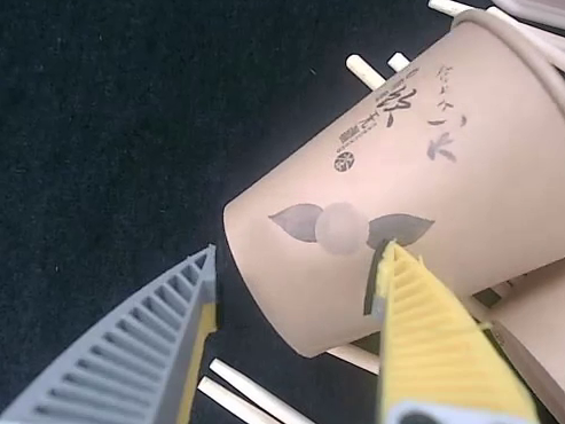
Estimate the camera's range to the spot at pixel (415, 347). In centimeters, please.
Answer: The spot at pixel (415, 347) sits about 9.2 centimeters away.
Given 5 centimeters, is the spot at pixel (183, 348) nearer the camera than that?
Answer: No.
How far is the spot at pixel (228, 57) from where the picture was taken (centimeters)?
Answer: Estimated at 18.5 centimeters.
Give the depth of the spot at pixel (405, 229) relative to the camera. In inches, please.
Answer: 5.0 inches or so.
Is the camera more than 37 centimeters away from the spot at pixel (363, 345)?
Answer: No.
